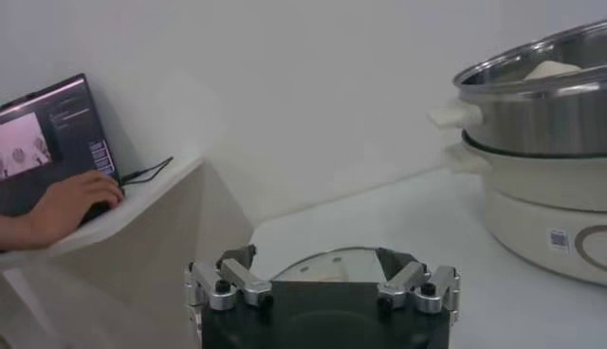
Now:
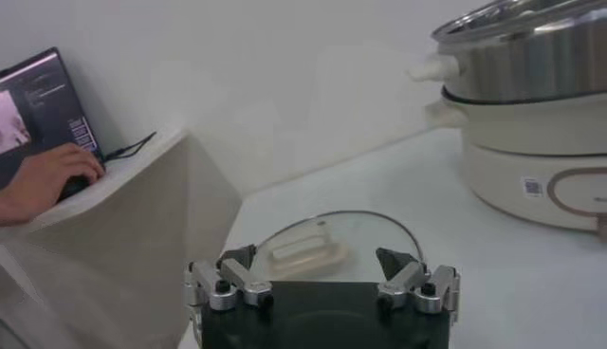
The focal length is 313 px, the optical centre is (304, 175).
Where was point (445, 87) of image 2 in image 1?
[465, 132]
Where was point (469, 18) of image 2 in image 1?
[488, 64]
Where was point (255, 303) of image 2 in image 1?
on the gripper
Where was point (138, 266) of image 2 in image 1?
[145, 288]
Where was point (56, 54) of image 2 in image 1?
[83, 80]
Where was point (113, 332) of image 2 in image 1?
out of view
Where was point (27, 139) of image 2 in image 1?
[47, 160]
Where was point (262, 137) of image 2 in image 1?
[277, 166]
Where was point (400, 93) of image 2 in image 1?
[416, 128]
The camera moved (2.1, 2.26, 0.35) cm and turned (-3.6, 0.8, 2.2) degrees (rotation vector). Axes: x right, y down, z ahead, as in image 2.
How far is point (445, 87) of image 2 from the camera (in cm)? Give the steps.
Same point in image 1: (465, 132)
Lens distortion: small
Without the rotation = (465, 132) rotated by (3.6, -0.8, -2.2) degrees = (459, 106)
Shift in y = 106 − 87 = 19 px
Pixels from centre = 106 − 175 = -69 px
Depth = (focal length × move down − pixels from centre × move ahead) / shift = (313 × 2.26 − (-69) × 0.35) / 19 = (707.38 − (-24.15)) / 19 = 731.53 / 19 = 38.5 cm
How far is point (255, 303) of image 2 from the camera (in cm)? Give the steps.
Same point in image 1: it moves with the camera, so can't triangulate
Depth ≈ 14.8 cm
